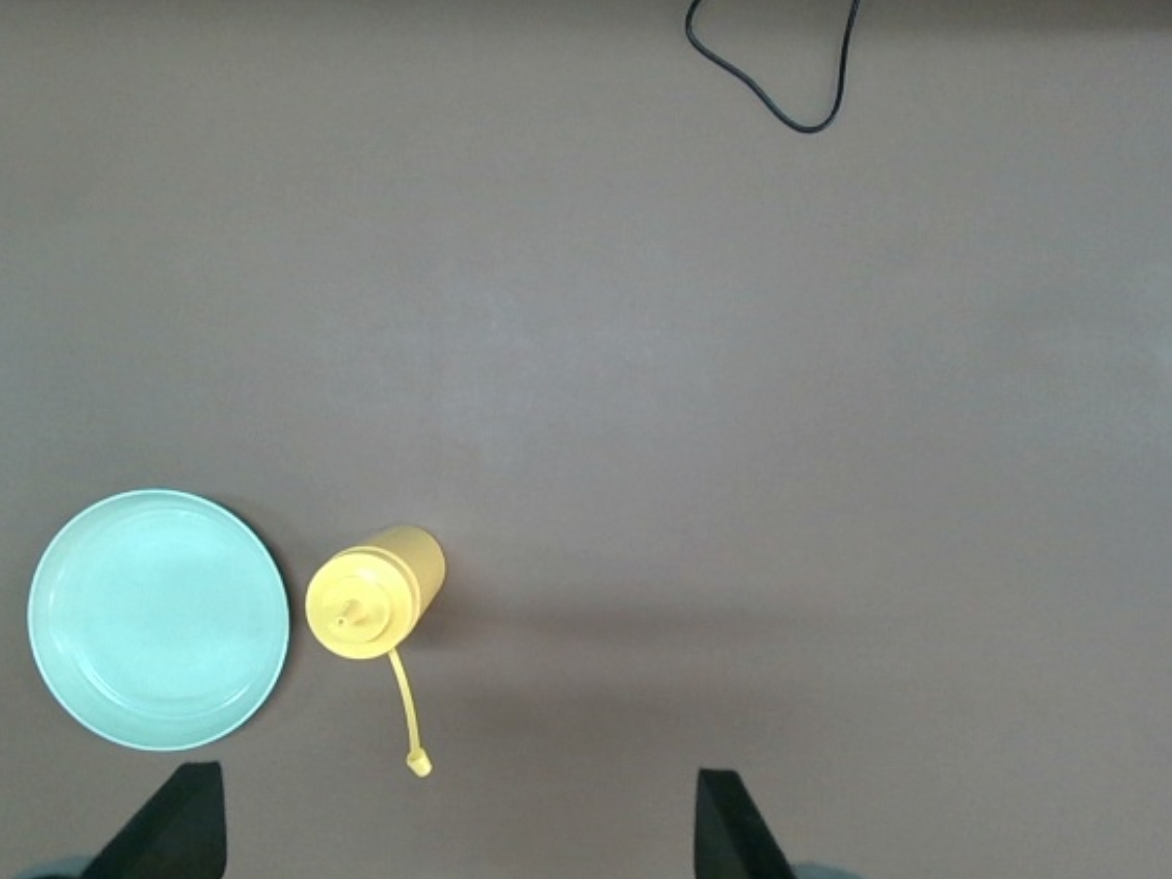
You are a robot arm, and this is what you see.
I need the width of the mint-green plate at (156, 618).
19.5 cm.

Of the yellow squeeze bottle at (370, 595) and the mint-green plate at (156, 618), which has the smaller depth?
The yellow squeeze bottle.

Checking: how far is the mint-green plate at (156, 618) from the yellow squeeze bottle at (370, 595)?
26.3 cm.

